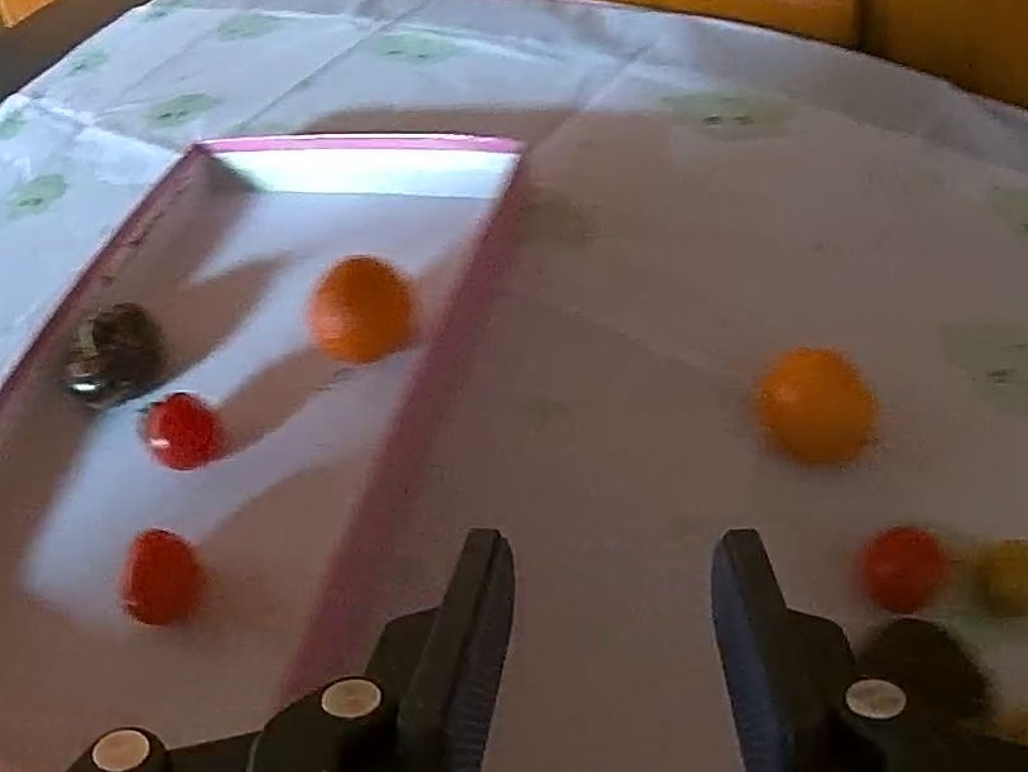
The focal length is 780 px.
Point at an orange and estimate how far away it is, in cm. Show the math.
Pixel: (364, 313)
Edges: (361, 255), (361, 363)
Apparent span = 363 - 255 = 108 px
Actual span ≈ 3.7 cm
Depth = focal length · actual span / apparent span = 780 · 3.7 / 108 = 26.7 cm
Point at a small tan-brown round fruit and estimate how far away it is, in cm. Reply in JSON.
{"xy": [1009, 576], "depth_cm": 19.7}
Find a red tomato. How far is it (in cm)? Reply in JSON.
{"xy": [904, 565], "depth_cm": 20.1}
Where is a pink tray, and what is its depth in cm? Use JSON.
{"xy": [6, 633], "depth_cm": 20.4}
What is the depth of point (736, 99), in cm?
38.2
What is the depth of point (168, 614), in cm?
20.1
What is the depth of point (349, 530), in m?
0.20
